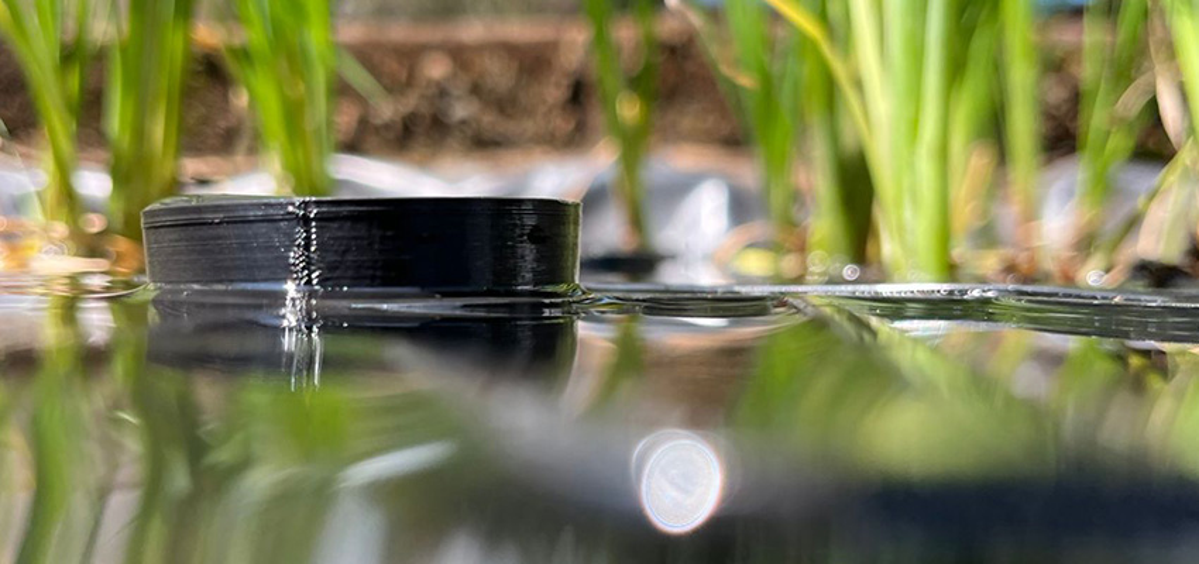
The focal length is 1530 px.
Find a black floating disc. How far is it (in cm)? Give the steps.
Position in the image: (367, 243)
Endpoints: (147, 238), (574, 247)
Span in pixels = √((574 − 147)² + (247 − 238)²) = 427 px
Physical span ≈ 5.8 cm
Depth = focal length × physical span ÷ span in pixels = 1530 × 5.8 ÷ 427 = 20.8 cm
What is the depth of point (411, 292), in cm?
20.4
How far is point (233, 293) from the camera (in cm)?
21.2
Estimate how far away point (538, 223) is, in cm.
21.3
